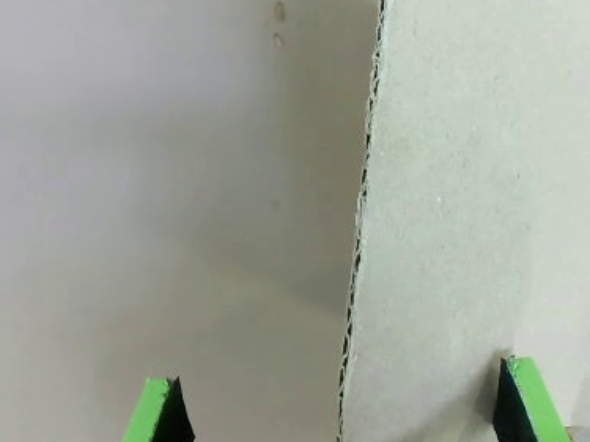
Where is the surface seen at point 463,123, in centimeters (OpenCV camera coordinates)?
(3.8, -2.2, 12.5)

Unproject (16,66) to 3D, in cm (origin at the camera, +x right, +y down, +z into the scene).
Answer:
(-13.3, -7.3, 24.4)

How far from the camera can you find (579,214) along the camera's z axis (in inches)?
6.23

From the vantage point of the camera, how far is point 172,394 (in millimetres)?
127

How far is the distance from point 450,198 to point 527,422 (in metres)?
0.05

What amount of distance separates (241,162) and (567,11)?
161 mm

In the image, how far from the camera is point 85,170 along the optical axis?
0.25m

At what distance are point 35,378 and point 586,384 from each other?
304mm

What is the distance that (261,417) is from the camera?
0.28 m

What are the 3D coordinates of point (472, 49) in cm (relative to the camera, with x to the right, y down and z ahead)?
(4.1, -4.0, 12.4)

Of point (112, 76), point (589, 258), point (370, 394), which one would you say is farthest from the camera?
point (112, 76)

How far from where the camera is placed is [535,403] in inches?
4.67

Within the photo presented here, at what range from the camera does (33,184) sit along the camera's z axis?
25.0cm

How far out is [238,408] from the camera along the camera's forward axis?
0.27 metres

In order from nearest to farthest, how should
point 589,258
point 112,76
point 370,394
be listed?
point 370,394 < point 589,258 < point 112,76

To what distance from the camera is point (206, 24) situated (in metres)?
0.26

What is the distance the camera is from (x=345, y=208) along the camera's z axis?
0.893 feet

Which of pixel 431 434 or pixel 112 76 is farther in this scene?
pixel 112 76

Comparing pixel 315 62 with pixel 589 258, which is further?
pixel 315 62

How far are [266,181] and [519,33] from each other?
0.15 m

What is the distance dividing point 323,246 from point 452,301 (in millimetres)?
145

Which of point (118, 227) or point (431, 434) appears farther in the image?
point (118, 227)

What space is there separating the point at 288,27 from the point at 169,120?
0.236ft
